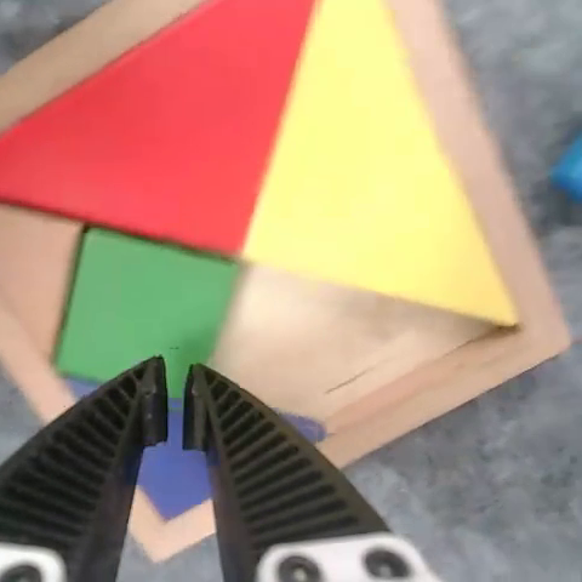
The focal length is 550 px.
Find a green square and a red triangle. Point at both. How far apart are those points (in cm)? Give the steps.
Green square: pixel (148, 297), depth ≈ 12.7 cm
Red triangle: pixel (154, 148), depth ≈ 12.0 cm
Offset across the image ≈ 3.3 cm
Depth offset = 12.7 − 12.0 = 0.7 cm
Distance = √(offset across the image² + depth offset²) = √(3.3² + 0.7²) = 3.4 cm
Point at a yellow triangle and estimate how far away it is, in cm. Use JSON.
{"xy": [364, 206], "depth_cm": 12.5}
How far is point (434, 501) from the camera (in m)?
0.156
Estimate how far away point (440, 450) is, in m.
0.152
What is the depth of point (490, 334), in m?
0.136
